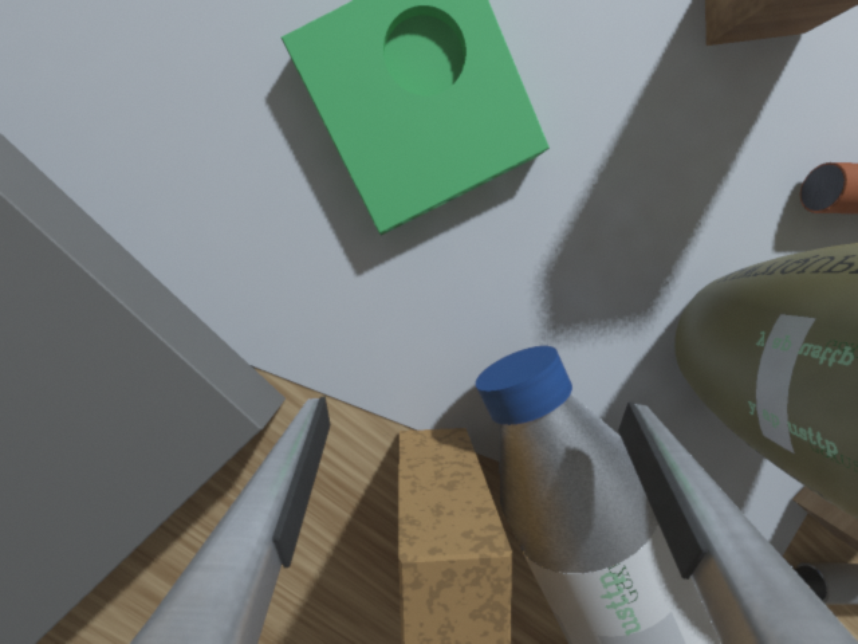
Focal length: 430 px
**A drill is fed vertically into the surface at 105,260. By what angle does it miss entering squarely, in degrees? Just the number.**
90

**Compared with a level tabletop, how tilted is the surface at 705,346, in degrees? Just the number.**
79

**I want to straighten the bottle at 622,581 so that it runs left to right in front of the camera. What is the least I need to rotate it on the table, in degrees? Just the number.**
64

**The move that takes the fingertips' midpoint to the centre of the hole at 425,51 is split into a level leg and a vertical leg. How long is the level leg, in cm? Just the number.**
11.0

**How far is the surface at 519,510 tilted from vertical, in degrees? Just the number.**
27

